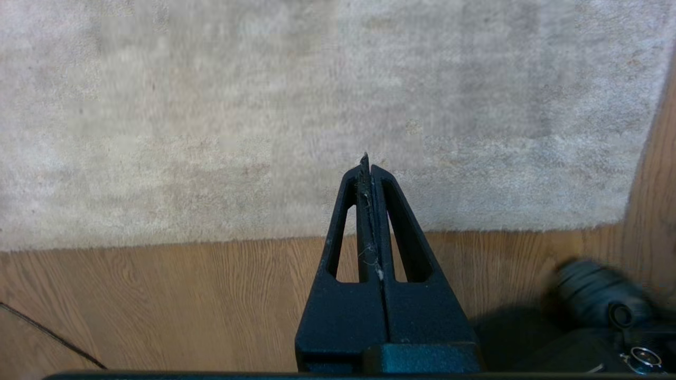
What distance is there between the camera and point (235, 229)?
526 mm

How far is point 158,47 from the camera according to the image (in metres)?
0.434

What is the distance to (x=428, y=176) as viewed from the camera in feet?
1.552

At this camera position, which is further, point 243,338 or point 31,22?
point 243,338

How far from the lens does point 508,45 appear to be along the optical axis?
40.8cm

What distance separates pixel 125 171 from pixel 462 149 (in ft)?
1.580

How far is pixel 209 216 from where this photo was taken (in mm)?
521

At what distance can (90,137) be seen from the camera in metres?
0.488

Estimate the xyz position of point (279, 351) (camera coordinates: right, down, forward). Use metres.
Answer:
(-0.108, 0.282, 0.622)

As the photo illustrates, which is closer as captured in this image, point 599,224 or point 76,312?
point 599,224

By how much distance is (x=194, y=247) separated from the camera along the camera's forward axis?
554 mm

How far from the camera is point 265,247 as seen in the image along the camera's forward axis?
0.542m

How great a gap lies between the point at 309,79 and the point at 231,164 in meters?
0.162

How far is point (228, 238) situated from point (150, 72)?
25.5cm

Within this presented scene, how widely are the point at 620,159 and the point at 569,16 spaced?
19.5cm

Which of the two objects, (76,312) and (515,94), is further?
(76,312)

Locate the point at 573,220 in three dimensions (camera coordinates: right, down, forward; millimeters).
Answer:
(323, 34, 469)
